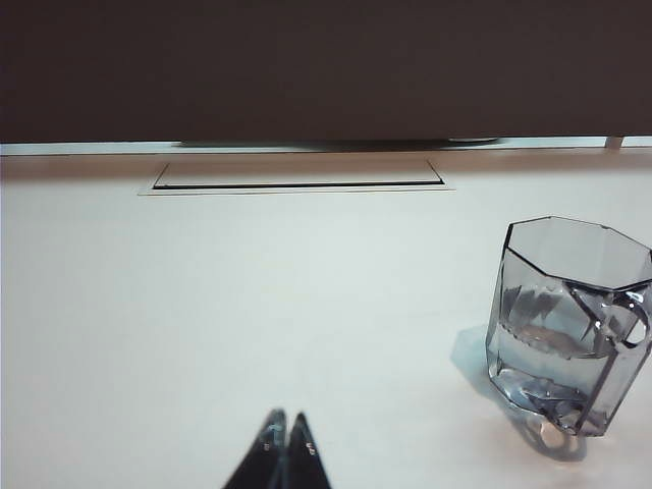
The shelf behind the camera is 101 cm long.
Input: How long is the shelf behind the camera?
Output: The shelf is 101 cm long.
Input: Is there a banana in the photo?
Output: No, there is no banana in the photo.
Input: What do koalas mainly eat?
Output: Koalas mainly eat eucalyptus leaves.
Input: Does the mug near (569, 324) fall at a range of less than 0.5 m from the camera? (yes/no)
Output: Yes.
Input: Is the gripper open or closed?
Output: The gripper is closed or very nearly closed.
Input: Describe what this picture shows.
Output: A clear, faceted glass mug with some clear liquid in it stands on the right of a white surface with a rectangular panel set into it, while dark gripper fingertips show at the bottom and a wide dark shape spans the top.
